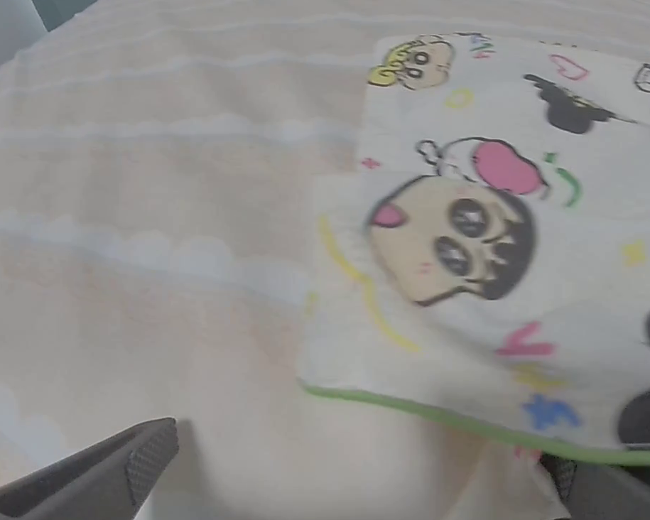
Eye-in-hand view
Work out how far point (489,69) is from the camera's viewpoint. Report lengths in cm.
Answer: Somewhere near 15.0 cm.
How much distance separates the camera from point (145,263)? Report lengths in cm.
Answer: Looks like 13.1 cm.
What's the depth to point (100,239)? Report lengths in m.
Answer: Point (100,239) sits about 0.144 m away.
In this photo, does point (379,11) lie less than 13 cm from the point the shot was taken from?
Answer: no
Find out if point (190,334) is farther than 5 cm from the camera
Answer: yes
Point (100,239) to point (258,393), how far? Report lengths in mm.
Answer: Approximately 100 mm.
